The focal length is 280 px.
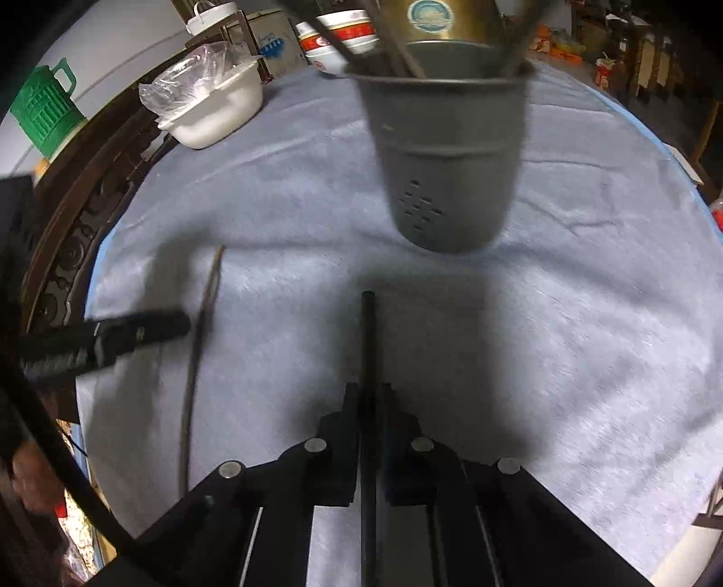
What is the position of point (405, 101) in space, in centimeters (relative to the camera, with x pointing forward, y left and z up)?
(7.1, -1.3, 7.1)

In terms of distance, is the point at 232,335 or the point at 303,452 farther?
the point at 232,335

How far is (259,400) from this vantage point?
0.462 ft

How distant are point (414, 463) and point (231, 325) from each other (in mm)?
142

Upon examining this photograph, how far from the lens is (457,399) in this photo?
119 mm

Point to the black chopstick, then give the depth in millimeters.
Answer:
(368,342), 138 millimeters

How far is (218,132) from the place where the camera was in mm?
293

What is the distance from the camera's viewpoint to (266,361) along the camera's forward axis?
0.487 ft

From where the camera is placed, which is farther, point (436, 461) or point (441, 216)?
point (441, 216)

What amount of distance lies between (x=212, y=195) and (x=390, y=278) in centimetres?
22.2

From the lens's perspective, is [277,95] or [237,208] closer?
[237,208]

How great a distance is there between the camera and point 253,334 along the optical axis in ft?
0.515

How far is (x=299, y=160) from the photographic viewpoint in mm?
219

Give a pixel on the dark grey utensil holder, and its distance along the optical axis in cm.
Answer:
(445, 153), 8.6 cm

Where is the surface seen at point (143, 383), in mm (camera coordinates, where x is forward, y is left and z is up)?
(169, 183, -54)

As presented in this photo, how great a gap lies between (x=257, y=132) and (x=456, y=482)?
1.287 ft

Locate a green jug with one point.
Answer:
(45, 108)

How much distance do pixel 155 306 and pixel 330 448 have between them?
0.219m

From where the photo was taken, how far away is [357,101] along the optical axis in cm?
25.1

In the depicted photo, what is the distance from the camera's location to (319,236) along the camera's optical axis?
0.174 meters
